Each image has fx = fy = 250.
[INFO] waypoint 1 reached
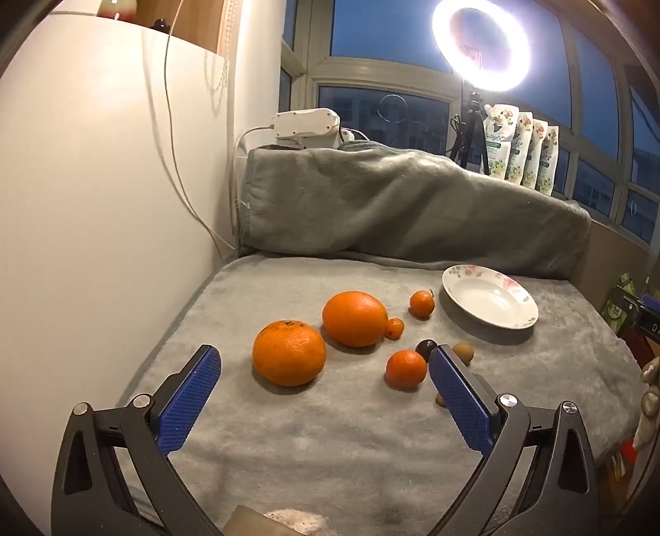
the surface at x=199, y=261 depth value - 37.0 centimetres
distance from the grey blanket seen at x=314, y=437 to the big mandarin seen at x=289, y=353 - 7.8 centimetres
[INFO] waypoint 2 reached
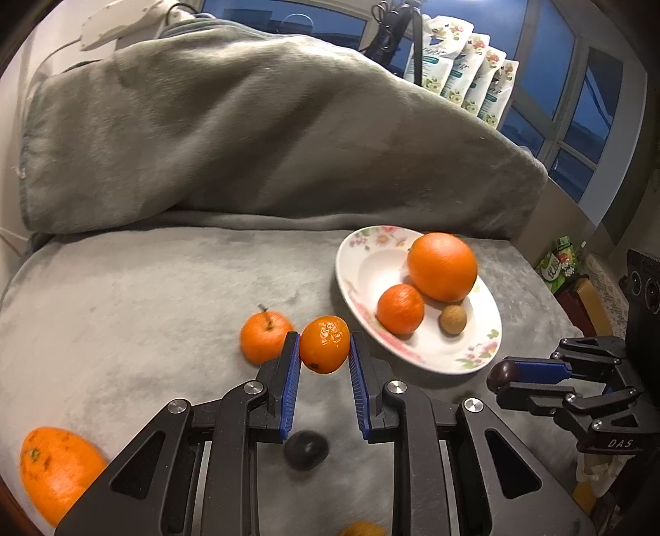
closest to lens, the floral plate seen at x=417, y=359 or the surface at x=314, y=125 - the floral plate seen at x=417, y=359
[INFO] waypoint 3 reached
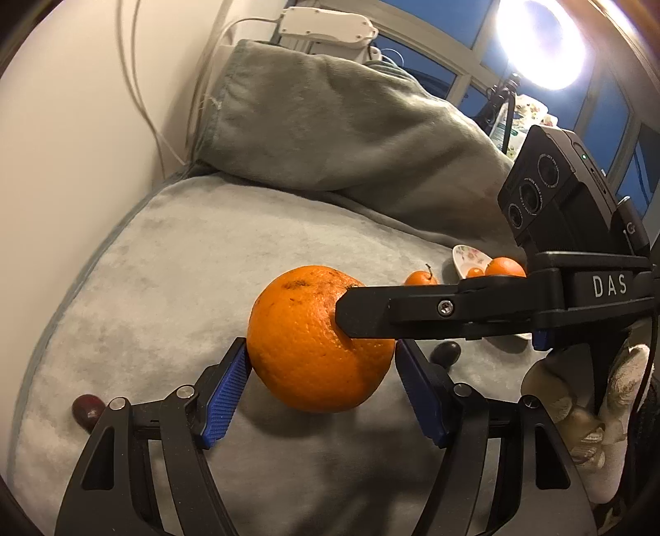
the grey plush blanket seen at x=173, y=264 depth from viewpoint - 17.7 centimetres
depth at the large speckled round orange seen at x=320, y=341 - 9.6 centimetres
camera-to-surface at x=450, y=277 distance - 31.4 centimetres
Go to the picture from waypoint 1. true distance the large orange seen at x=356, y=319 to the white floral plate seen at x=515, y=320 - 26.4 centimetres
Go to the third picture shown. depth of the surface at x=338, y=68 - 23.1 centimetres
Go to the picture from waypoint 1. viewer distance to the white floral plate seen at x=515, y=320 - 30.2 centimetres
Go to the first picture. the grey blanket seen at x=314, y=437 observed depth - 17.9 centimetres
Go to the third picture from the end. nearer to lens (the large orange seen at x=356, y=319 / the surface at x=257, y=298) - the large orange seen at x=356, y=319
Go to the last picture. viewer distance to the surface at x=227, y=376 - 8.6 centimetres
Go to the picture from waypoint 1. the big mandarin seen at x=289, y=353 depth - 21.0 centimetres
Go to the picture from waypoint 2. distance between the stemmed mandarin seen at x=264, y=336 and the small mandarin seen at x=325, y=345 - 5.6 centimetres
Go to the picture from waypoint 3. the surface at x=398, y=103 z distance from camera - 24.6 centimetres
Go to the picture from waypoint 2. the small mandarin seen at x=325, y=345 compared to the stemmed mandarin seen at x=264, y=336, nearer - the small mandarin
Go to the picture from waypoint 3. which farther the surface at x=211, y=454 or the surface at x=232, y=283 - the surface at x=232, y=283
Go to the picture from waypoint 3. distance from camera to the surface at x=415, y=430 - 14.1 centimetres
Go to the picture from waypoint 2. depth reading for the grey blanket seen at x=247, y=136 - 19.4 centimetres
